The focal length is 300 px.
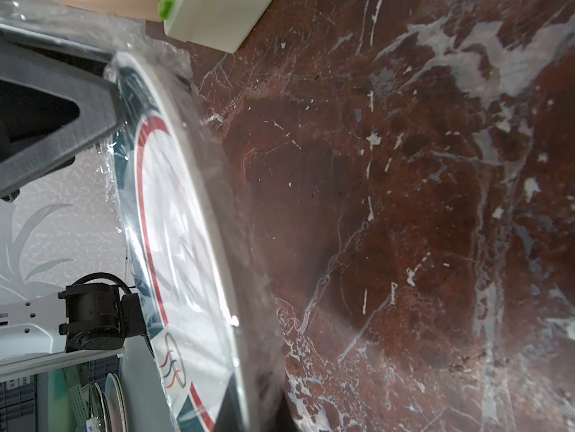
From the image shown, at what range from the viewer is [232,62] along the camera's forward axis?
0.331 meters

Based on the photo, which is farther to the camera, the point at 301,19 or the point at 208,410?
the point at 301,19

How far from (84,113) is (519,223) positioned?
0.612 feet

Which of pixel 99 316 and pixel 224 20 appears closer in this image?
pixel 224 20

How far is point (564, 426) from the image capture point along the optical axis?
0.450 feet

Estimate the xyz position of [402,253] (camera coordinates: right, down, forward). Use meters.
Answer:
(0.066, 0.020, 0.187)

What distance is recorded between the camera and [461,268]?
164 mm

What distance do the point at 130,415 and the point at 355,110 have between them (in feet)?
2.730

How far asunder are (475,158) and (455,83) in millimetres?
38

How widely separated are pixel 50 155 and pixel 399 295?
19.0cm

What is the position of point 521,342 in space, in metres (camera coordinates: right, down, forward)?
(0.101, 0.051, 0.147)

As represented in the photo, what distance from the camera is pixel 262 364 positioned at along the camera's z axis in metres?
0.070

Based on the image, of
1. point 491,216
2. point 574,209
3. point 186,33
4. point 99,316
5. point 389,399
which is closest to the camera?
point 574,209

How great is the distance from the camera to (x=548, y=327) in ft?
0.461

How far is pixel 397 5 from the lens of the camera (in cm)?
18.7

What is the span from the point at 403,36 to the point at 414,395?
0.192 metres

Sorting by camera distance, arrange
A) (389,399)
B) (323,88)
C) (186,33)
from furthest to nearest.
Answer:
1. (186,33)
2. (323,88)
3. (389,399)

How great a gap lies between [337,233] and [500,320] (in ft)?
0.326

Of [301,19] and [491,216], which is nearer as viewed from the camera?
[491,216]

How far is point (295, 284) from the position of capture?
256mm

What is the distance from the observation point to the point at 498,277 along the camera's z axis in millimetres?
153

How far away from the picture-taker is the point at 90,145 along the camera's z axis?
0.366ft

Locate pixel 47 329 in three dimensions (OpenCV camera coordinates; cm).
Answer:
(-31.5, 13.8, 36.0)
